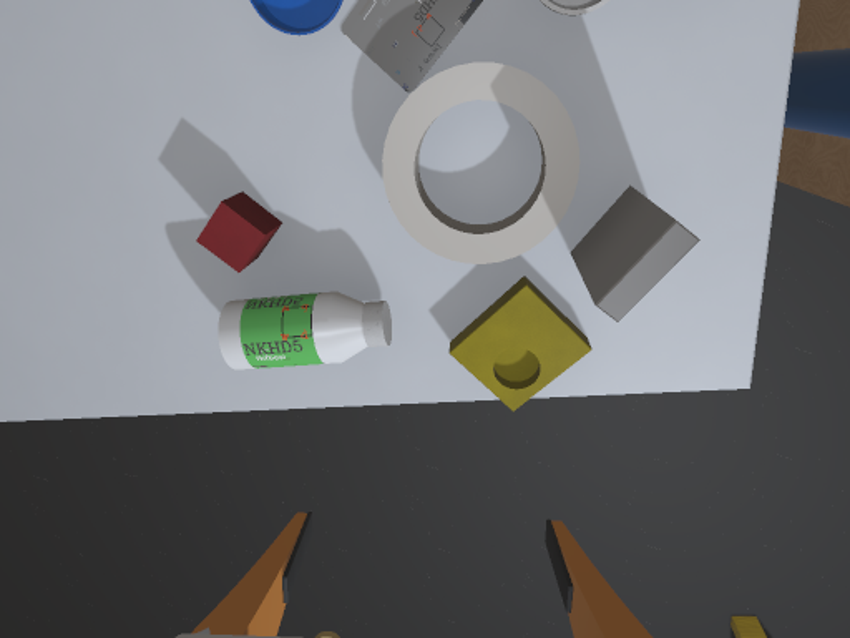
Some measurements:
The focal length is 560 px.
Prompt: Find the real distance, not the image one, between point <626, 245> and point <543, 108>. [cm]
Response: 9 centimeters

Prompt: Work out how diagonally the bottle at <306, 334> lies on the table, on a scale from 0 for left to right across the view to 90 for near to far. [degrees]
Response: 7°

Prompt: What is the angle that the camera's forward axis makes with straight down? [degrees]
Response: 24°

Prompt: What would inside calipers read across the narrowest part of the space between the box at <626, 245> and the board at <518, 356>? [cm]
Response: 3 centimeters

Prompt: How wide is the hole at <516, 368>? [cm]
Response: 3 centimeters

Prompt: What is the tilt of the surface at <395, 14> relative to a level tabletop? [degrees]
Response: 0°

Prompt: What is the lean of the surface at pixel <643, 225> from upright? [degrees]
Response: 0°

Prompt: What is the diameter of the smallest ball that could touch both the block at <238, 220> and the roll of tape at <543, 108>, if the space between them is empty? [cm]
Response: 8 centimeters

